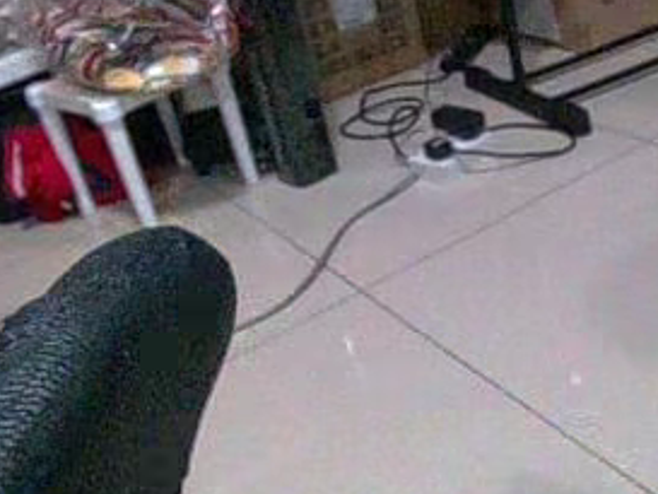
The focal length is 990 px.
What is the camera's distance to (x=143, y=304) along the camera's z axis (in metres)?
0.084

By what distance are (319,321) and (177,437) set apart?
3.983 ft

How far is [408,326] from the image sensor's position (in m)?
1.235

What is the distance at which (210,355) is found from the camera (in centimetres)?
9.7

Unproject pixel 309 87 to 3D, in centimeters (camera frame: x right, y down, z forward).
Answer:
(-2.7, -25.7, 159.7)

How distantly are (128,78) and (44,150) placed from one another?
0.949 ft

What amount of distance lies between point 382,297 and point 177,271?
4.007ft

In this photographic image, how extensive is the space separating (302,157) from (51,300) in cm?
154.3

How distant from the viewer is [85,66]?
147.7 centimetres

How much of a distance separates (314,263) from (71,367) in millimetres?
1349

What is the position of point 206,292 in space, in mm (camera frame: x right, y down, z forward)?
(-11, 4, 94)

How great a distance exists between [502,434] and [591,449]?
0.324ft

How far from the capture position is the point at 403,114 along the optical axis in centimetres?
178.7

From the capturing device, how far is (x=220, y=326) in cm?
10.4

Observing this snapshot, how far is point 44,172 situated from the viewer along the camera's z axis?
1688 millimetres

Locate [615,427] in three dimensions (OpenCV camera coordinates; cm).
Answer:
(29.8, 18.8, 99.4)

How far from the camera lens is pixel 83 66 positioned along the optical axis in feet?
4.849

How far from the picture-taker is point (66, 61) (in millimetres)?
1493
